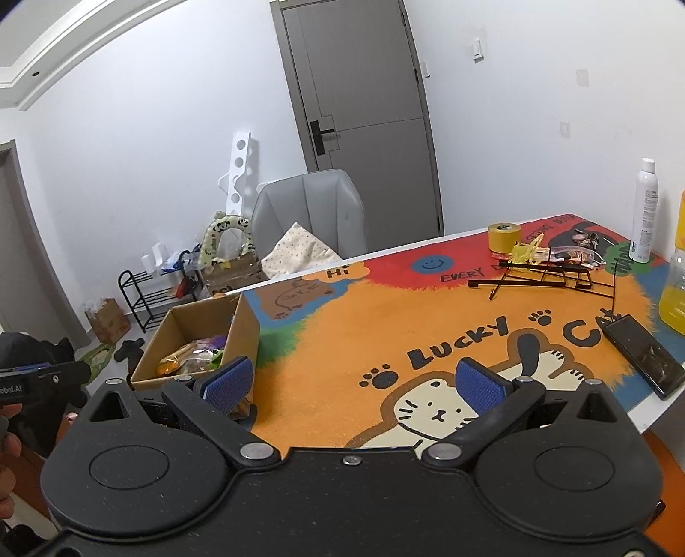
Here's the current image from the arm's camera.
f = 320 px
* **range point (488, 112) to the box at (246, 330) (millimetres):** 1350
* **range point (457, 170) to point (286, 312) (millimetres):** 1534
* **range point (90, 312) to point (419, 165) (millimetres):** 2867
